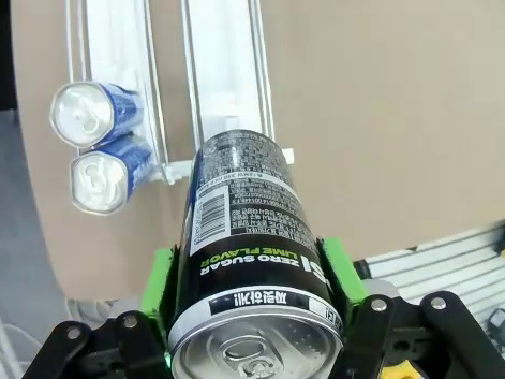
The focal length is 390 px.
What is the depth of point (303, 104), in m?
0.430
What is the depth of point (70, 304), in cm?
135.0
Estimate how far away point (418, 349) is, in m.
0.091
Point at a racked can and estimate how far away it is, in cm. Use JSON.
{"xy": [108, 172], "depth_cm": 28.4}
